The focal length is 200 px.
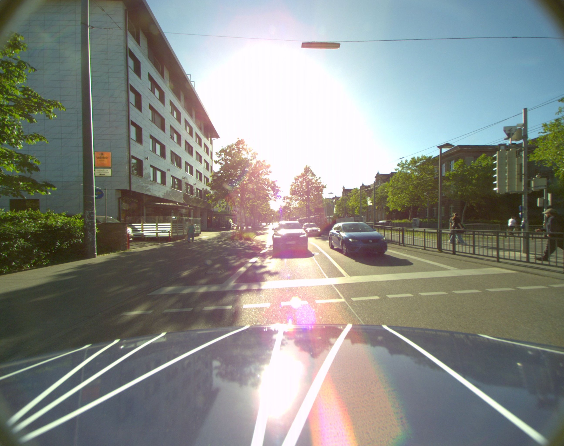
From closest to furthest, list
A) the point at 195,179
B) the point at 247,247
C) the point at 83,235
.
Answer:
the point at 83,235
the point at 247,247
the point at 195,179

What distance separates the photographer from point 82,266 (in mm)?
7784

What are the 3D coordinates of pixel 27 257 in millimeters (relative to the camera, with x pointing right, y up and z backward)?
(-8922, -1132, -6926)

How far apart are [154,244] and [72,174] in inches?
357

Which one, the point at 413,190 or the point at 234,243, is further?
the point at 413,190

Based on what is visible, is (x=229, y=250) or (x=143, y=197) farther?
(x=143, y=197)

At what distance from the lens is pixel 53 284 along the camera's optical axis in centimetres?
558

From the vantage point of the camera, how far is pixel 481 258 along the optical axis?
7671 mm

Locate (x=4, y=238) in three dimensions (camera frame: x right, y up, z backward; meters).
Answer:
(-8.91, -0.43, -6.34)

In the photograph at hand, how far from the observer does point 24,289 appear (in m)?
5.13

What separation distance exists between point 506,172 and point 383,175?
7124cm

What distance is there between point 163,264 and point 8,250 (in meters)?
4.36

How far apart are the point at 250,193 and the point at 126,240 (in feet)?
41.4

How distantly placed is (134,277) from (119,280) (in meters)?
0.42

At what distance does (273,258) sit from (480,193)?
1301 inches

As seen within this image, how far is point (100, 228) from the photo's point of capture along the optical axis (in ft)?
35.2

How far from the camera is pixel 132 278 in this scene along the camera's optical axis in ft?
20.3

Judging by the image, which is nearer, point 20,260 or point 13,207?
point 20,260

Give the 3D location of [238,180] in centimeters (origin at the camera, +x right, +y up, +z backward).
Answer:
(-459, 454, -2027)

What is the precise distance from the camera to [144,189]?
1850 cm

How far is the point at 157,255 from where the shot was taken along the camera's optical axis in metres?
10.4

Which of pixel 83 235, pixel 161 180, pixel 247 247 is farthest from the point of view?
pixel 161 180

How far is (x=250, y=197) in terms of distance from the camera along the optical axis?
2473 cm
